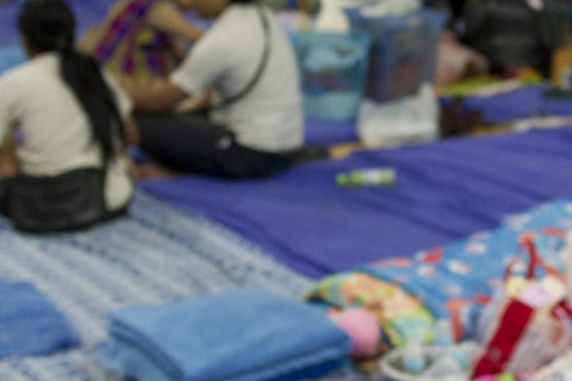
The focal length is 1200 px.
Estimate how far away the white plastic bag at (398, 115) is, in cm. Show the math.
Endpoints: (357, 115), (440, 115)
Actual size ≈ 39.2 cm
Size in pixels = 440 − 357 = 83 px
Depth = focal length × actual size ÷ size in pixels = 1200 × 39.2 ÷ 83 = 566.7 cm
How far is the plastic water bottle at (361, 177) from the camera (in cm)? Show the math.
Endpoints: (335, 178), (395, 176)
Actual size ≈ 24.9 cm
Size in pixels = √((395 − 335)² + (178 − 176)²) = 60 px
Depth = focal length × actual size ÷ size in pixels = 1200 × 24.9 ÷ 60 = 498.0 cm
